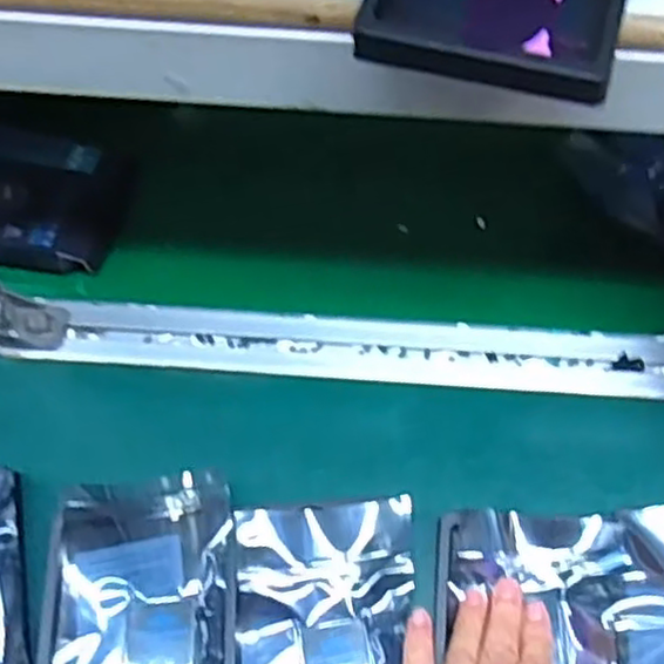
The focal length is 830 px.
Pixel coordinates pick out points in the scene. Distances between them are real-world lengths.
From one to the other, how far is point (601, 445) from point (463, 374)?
9.4cm

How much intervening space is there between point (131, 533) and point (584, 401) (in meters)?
0.270

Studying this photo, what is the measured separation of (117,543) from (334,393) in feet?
0.485

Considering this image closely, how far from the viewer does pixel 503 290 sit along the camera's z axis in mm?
557

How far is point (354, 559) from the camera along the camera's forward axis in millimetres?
437

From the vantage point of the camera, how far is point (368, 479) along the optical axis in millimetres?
466

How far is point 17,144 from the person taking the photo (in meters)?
0.593

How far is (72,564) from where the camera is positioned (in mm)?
452

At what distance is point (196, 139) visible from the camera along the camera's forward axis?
0.587m

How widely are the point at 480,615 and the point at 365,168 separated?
300 millimetres

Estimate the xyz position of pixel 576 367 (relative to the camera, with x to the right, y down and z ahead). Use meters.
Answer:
(0.154, 0.023, 0.499)

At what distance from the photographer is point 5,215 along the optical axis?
55.6 centimetres

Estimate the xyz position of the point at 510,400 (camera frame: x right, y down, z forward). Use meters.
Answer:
(0.110, 0.042, 0.488)

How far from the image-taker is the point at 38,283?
0.565 meters

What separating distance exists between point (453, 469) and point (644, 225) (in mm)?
207

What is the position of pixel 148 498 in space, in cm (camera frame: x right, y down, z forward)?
(-9.7, 9.2, 46.2)

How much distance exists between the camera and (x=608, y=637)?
1.308 ft

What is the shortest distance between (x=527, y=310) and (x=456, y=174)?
10.1cm
